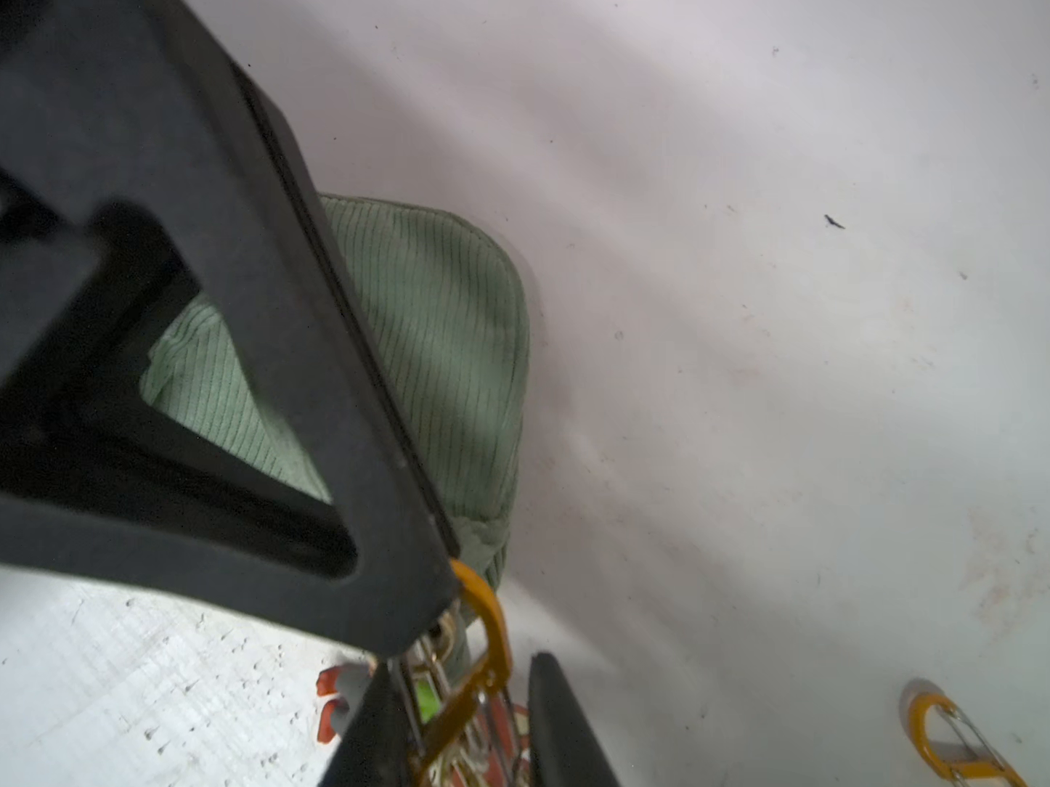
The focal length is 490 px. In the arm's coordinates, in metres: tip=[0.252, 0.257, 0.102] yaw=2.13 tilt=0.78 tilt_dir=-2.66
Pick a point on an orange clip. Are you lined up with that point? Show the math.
Orange clip: at (483, 610)
Spot straight below the gripper: (468, 680)
Error right in the image ~ 0.001 m
Error up in the image ~ 0.013 m
Image right, in the arm's axes = (cos(yaw), sin(yaw)) = (cos(2.13), sin(2.13)) = (-0.531, 0.848)
Image up, in the arm's axes = (-sin(yaw), cos(yaw)) = (-0.848, -0.531)
Move = error right * image right + error up * image up = 0.001 * (-0.531, 0.848) + 0.013 * (-0.848, -0.531) = (-0.012, -0.006) m
Goal = tip + move = (0.252, 0.257) + (-0.012, -0.006) = (0.240, 0.251) m
Distance to move = sqrt((-0.012)**2 + (-0.006)**2) = 0.013 m
Lined up (within 0.02 m)? 0.013 < 0.02, so yes
